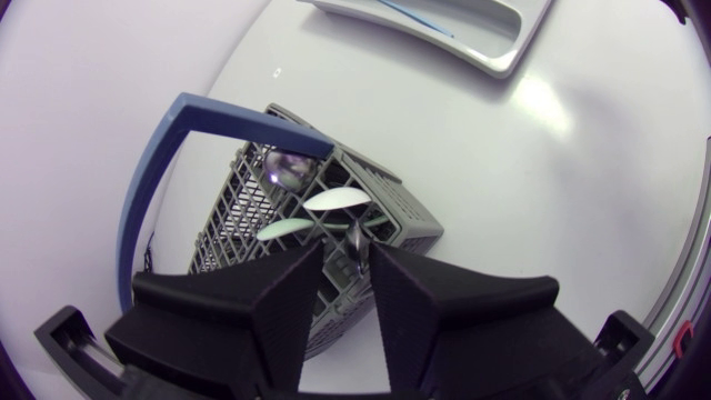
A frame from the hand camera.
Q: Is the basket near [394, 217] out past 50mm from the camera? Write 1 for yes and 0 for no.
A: 1
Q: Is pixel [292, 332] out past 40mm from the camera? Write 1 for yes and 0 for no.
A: 1
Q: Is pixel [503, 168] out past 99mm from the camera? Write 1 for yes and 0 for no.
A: 1
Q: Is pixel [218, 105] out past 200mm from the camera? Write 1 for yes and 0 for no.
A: 0
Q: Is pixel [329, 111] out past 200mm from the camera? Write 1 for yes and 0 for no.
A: 1
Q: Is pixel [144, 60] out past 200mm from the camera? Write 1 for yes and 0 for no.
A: 1
